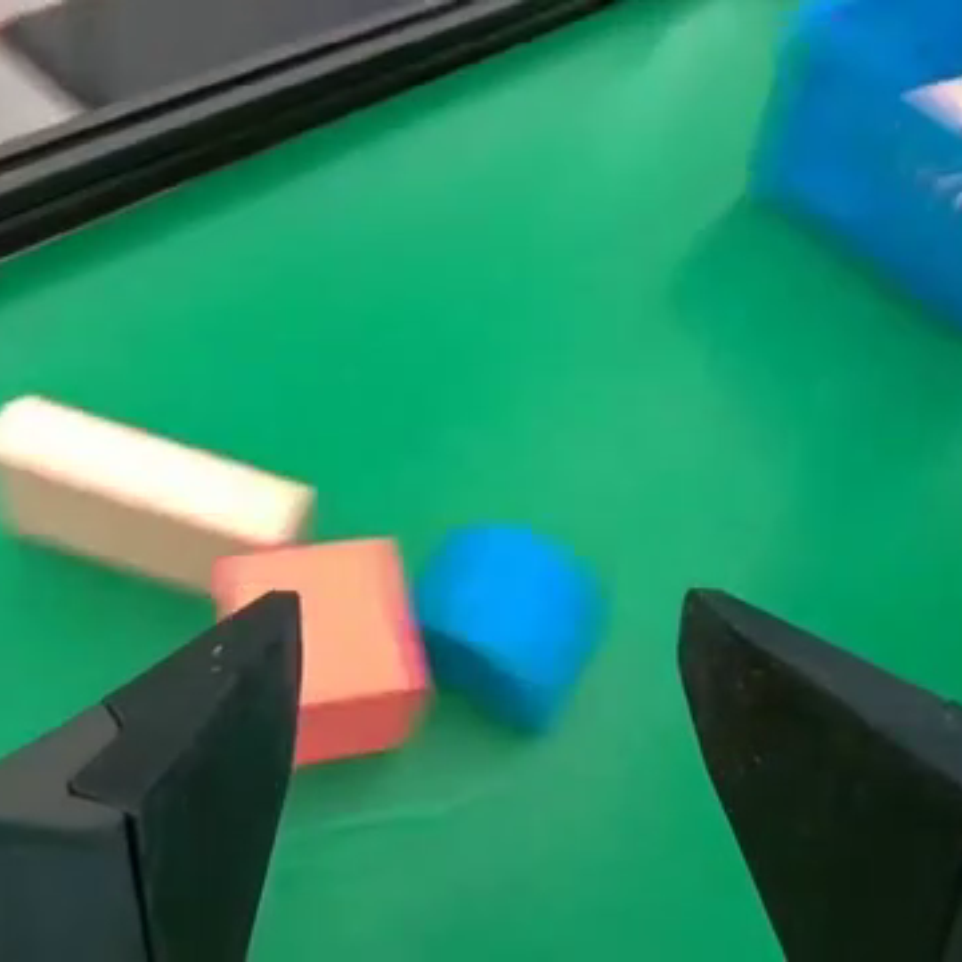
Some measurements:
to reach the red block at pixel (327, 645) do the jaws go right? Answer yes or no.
no
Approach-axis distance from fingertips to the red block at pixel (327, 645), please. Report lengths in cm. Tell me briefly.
3.7 cm ahead.
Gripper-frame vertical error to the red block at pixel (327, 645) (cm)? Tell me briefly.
Jog 2.2 cm down.
